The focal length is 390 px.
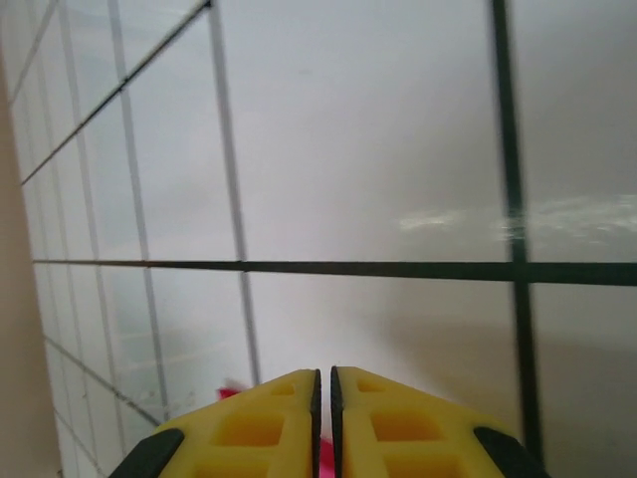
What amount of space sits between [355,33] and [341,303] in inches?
2.86

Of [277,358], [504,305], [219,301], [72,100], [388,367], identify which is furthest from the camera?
[72,100]

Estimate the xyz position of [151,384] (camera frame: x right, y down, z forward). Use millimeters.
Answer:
(-102, 87, 239)

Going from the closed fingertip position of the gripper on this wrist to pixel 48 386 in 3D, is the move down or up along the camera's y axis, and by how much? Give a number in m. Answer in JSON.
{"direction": "down", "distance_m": 0.171}

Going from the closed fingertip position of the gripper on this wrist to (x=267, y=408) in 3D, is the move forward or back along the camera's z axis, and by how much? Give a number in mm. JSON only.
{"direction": "back", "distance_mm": 23}

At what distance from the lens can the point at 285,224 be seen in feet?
0.423

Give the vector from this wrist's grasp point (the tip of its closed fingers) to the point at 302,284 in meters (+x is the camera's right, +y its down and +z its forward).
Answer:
(-0.007, -0.021, 0.033)

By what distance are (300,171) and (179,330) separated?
121mm

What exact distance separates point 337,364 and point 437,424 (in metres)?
0.054

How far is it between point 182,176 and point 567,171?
0.499 feet

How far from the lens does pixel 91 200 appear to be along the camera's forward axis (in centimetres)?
28.8

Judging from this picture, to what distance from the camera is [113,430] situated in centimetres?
31.8

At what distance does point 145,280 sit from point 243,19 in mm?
154

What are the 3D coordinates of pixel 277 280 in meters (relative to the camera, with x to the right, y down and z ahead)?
(-0.014, 0.013, 0.136)

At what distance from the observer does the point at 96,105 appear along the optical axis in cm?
25.4

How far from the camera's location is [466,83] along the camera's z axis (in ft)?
0.266

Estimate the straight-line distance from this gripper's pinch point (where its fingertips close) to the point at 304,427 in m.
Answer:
0.028

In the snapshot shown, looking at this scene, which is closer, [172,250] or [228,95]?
[228,95]

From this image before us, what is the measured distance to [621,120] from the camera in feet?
0.209

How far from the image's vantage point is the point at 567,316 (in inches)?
2.86

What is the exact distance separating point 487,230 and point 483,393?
3.6 centimetres

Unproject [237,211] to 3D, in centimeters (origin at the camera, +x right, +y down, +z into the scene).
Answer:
(-3.0, -1.2, 14.8)

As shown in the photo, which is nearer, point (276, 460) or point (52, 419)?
point (276, 460)

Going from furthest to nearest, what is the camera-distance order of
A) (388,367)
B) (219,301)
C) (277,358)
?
(219,301), (277,358), (388,367)

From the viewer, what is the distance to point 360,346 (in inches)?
4.37

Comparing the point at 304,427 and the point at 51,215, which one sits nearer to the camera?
the point at 304,427

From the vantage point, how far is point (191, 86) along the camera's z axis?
0.531ft
